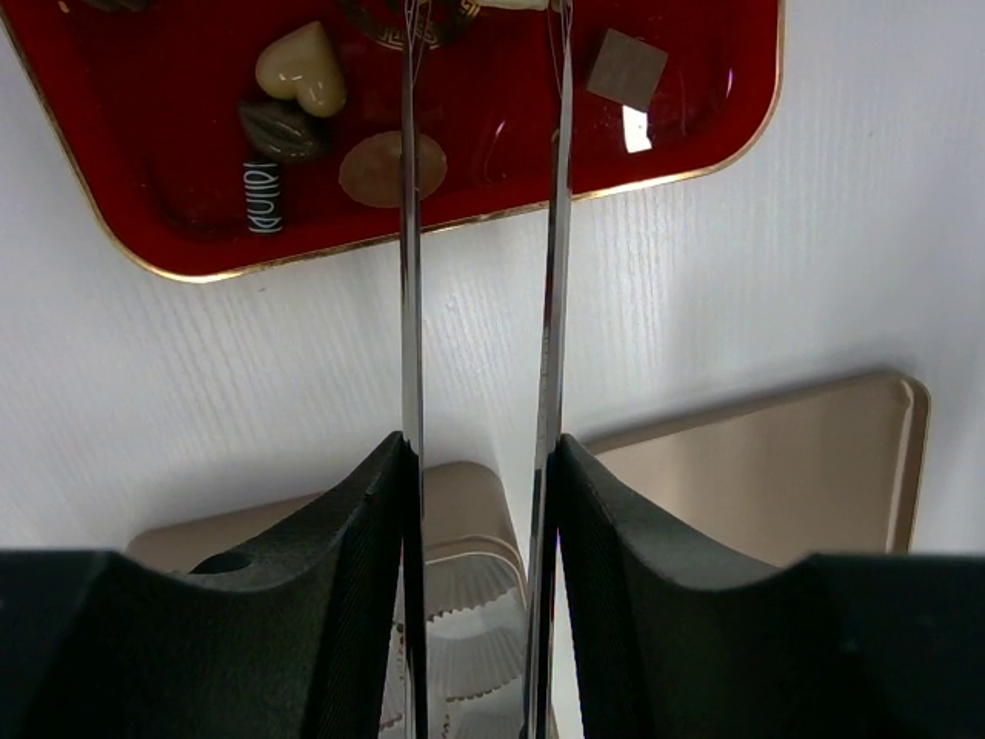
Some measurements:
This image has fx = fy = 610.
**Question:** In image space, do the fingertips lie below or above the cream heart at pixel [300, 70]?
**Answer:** Below.

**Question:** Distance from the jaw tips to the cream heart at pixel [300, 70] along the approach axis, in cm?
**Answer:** 12.0 cm.

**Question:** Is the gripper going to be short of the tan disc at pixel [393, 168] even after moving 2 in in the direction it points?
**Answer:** Yes.

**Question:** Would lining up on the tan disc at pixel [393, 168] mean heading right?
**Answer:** No.

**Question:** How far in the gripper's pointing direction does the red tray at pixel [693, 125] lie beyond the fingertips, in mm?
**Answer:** 136 mm.

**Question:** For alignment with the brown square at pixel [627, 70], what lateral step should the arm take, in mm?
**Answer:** Right by 49 mm.

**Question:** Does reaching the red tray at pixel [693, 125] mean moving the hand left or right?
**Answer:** Right.

